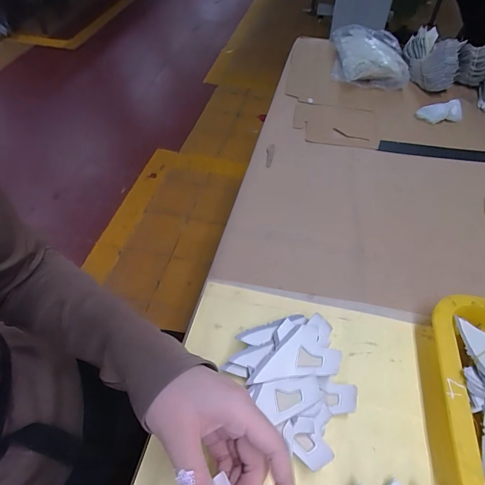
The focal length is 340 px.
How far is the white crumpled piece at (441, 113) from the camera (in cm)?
59.7
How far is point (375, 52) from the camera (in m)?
0.661
